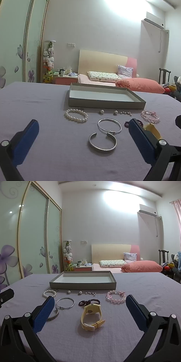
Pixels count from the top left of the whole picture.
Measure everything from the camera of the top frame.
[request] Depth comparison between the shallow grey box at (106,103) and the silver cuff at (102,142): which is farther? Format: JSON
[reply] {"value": "shallow grey box"}
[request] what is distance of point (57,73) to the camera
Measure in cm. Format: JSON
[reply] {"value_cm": 215.2}
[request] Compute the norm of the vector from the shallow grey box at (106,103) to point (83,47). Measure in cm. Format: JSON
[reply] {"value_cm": 217.4}
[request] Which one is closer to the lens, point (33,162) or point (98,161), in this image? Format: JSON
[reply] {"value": "point (33,162)"}
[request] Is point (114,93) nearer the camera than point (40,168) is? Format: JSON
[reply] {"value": false}
